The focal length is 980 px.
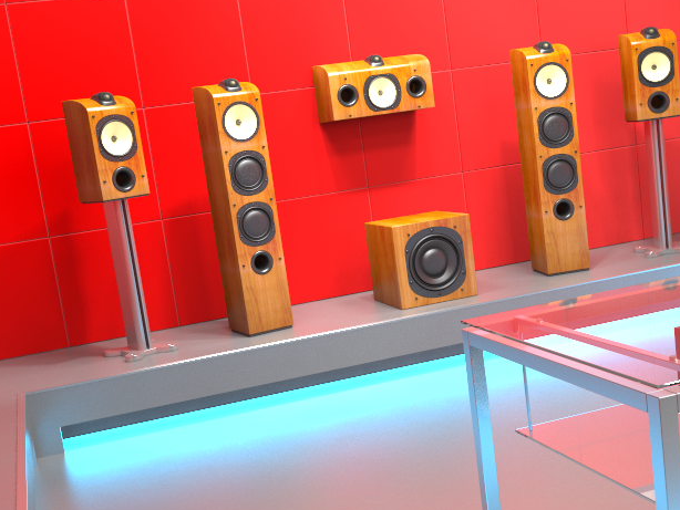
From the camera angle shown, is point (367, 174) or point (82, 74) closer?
point (82, 74)

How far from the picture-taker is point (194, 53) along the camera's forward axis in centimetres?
444

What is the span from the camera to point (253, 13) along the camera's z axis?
14.8 feet

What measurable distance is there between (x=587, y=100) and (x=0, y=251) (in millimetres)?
2961

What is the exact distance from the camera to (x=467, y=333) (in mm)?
1659

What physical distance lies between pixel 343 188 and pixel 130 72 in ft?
3.67

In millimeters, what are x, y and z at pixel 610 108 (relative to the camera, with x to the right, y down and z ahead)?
(1395, -751, 5124)

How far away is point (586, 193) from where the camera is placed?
5.12 metres

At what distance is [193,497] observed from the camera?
9.73 ft

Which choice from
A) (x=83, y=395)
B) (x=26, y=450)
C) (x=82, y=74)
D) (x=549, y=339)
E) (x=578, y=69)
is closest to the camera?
(x=549, y=339)

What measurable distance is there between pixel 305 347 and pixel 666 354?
8.74ft

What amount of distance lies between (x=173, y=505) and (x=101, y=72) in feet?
7.09

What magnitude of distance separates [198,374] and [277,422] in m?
0.37

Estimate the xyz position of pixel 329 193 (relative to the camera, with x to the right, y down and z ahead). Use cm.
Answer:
(-5, -29, 469)

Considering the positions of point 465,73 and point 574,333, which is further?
point 465,73

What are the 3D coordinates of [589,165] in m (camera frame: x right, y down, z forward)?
(1.29, -0.46, 5.11)

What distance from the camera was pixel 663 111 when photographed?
457cm

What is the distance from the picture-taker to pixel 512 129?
496 cm

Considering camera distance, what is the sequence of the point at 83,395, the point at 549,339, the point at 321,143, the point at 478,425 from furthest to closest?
the point at 321,143 → the point at 83,395 → the point at 478,425 → the point at 549,339

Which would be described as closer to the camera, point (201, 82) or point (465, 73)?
point (201, 82)

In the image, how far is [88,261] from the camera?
4.37 m

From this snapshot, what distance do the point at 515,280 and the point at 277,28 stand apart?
159 centimetres

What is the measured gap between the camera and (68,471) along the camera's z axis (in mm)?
3385
